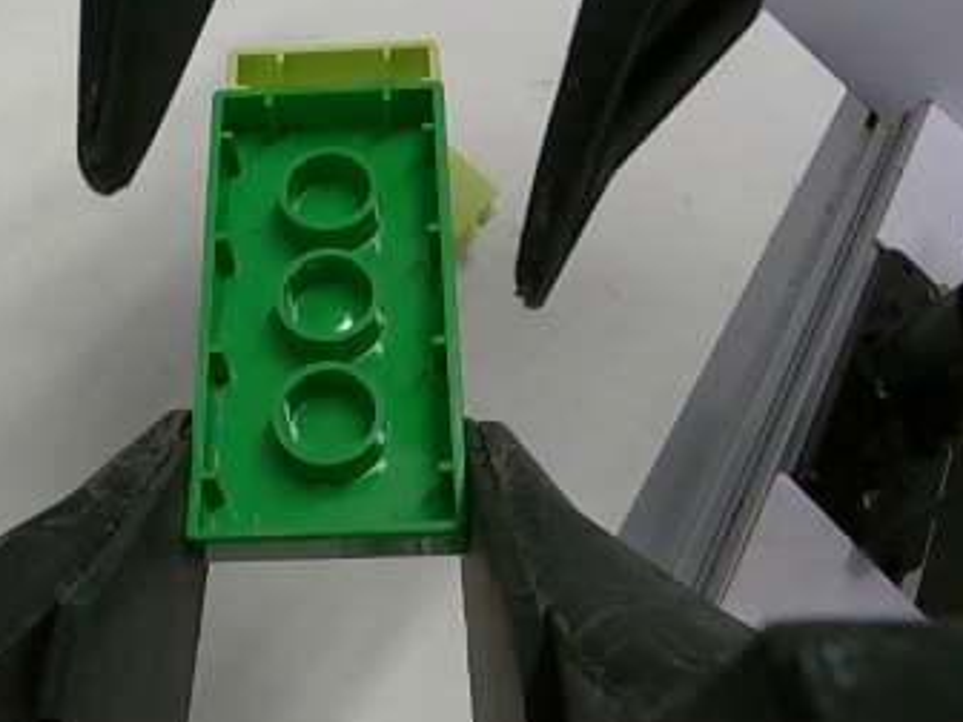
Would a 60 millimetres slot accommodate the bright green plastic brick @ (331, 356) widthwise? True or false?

True.

